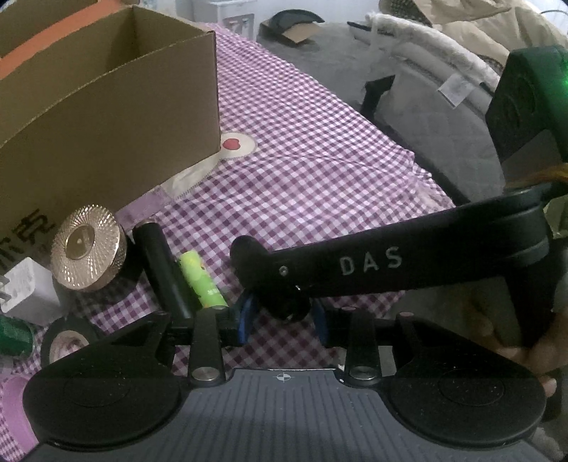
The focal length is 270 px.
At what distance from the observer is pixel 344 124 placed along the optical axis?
25.4 centimetres

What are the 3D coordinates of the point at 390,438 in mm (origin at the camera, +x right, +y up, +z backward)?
(21, -40, -39)

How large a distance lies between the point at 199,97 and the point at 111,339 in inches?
6.12

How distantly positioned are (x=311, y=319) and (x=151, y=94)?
169mm

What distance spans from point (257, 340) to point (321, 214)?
10.2 cm

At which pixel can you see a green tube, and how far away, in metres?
[201,281], 0.145 metres

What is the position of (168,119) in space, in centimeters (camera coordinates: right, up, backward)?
(-7.8, 7.7, -15.5)

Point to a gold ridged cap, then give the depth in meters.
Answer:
(88, 252), 0.122 meters

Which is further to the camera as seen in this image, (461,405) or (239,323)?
(239,323)

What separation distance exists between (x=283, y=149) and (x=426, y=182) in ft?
0.456

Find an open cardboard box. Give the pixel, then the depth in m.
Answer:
[107,107], 0.113 m

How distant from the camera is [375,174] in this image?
221 millimetres

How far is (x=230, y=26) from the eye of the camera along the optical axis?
38.87 inches

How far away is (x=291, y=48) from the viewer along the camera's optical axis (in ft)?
4.259

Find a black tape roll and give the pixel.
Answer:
(66, 341)

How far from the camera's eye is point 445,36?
33.1 cm

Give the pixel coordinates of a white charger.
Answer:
(25, 288)

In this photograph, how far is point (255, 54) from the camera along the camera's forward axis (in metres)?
0.308

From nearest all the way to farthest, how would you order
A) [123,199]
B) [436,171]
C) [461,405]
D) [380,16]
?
[461,405] → [123,199] → [380,16] → [436,171]

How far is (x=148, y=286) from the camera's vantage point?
0.157 meters

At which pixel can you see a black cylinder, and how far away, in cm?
(163, 270), 14.6 cm

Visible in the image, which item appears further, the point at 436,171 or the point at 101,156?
the point at 436,171

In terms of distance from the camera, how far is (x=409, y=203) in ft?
0.699
